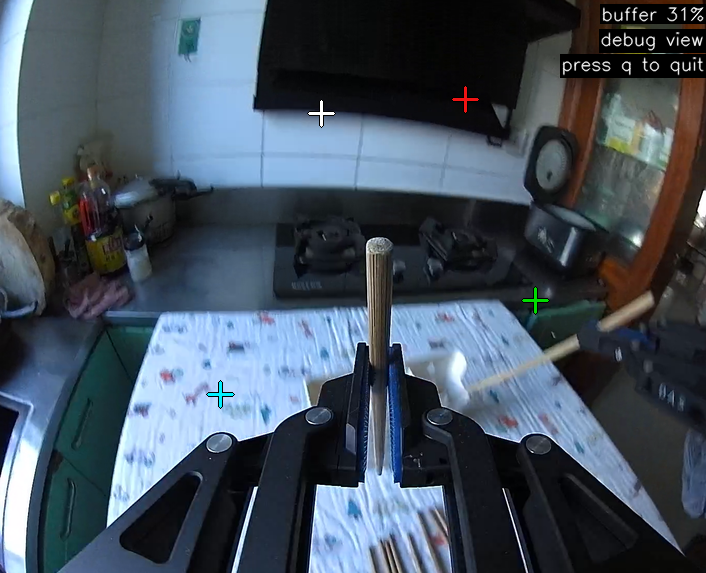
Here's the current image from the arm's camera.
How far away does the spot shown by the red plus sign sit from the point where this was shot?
912 millimeters
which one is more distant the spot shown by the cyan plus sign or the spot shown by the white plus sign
the spot shown by the white plus sign
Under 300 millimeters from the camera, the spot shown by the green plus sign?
no
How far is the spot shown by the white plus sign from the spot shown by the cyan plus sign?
870 millimeters
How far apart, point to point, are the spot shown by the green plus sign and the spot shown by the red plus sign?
710 millimeters
